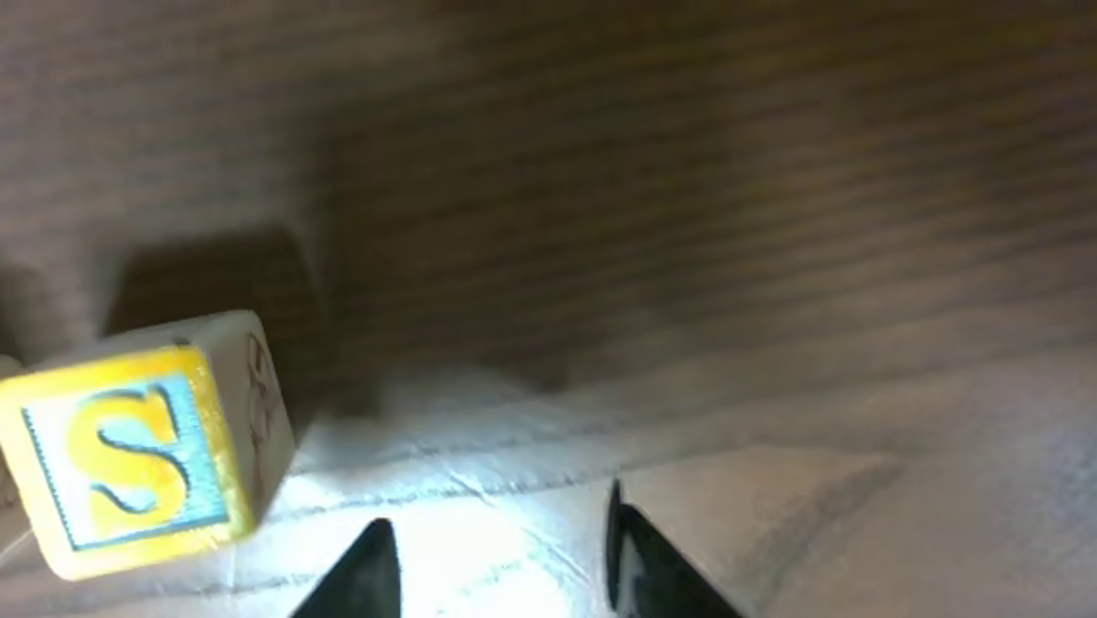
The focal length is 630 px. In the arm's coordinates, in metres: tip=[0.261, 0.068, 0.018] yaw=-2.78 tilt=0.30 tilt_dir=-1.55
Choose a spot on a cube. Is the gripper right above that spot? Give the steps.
Cube: at (143, 428)
Where the gripper would land: (475, 496)
Gap right in the image: about -0.048 m
Gap up in the image: about 0.023 m
Image right, in the arm's axes = (cos(yaw), sin(yaw)) = (cos(-2.78), sin(-2.78)) = (-0.935, -0.354)
Image up, in the arm's axes = (-sin(yaw), cos(yaw)) = (0.354, -0.935)
Move = gap right * image right + gap up * image up = -0.048 * (-0.935, -0.354) + 0.023 * (0.354, -0.935) = (0.053, -0.005) m
Target = tip + move = (0.261, 0.068) + (0.053, -0.005) = (0.314, 0.063) m
Distance to move = sqrt(0.053^2 + (-0.005)^2) = 0.053 m
Lined up (within 0.02 m)? 0.053 >= 0.02, so no
